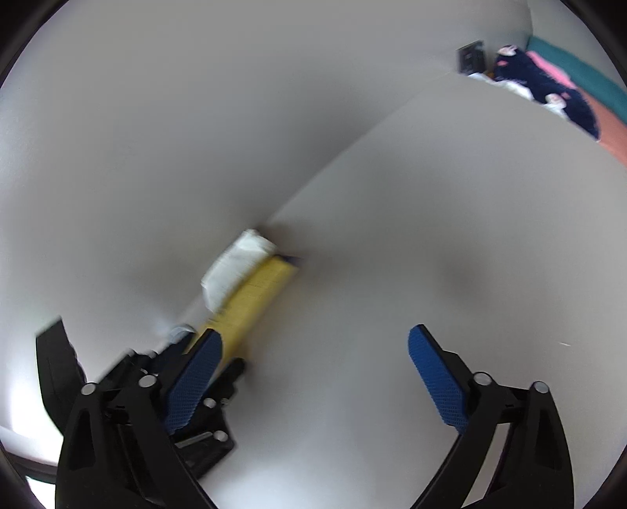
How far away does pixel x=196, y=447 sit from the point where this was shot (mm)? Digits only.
92
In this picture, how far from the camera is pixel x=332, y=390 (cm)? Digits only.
15.2
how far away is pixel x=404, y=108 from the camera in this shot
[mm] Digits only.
257
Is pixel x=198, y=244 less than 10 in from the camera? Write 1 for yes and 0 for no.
1
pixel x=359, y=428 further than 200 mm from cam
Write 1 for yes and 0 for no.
0
